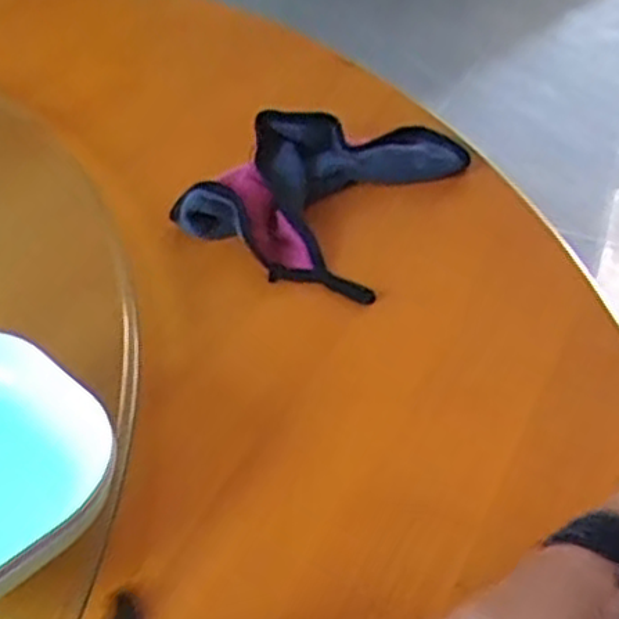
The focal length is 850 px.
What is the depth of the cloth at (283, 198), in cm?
55.9
